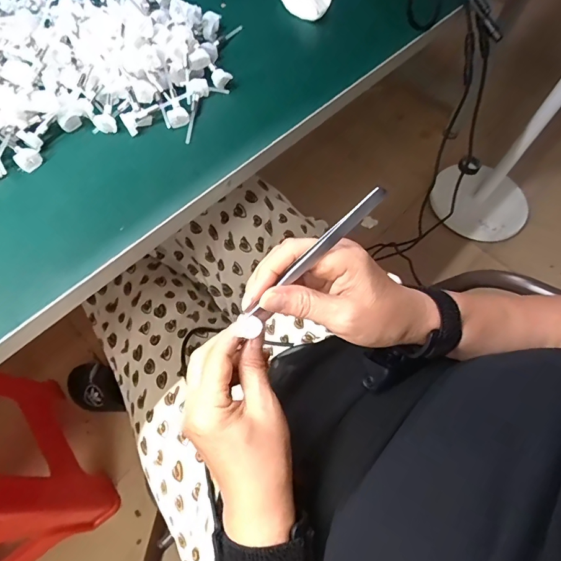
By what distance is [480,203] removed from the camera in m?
1.19

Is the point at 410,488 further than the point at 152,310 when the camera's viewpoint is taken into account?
No

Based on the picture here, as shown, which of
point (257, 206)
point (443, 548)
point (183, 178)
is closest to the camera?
point (443, 548)

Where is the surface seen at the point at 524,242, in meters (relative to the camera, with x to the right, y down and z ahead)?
(0.713, -0.111, 1.137)

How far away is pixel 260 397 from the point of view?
0.903 ft

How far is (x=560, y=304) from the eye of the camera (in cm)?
34.7

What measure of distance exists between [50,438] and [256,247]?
2.017 ft

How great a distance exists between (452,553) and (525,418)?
9.1 cm

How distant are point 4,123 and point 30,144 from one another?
0.02 m

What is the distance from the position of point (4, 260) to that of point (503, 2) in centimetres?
100.9

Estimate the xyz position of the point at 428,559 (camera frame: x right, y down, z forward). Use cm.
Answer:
(8.1, 15.2, 21.2)

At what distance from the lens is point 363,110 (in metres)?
1.32

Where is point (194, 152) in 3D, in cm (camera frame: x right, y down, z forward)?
(-7.8, -11.6, 35.3)

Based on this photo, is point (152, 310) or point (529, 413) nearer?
point (529, 413)

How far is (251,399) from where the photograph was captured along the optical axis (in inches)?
10.77

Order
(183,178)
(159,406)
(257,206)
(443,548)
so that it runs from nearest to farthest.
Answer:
(443,548) < (183,178) < (159,406) < (257,206)

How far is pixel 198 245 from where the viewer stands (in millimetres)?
509

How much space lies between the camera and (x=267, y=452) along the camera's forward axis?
255 millimetres

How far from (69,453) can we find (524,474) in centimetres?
82.4

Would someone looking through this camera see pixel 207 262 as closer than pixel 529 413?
No

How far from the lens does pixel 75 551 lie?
0.81 metres

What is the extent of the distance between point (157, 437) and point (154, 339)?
11.5 centimetres

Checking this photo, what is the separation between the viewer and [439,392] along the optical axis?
293mm
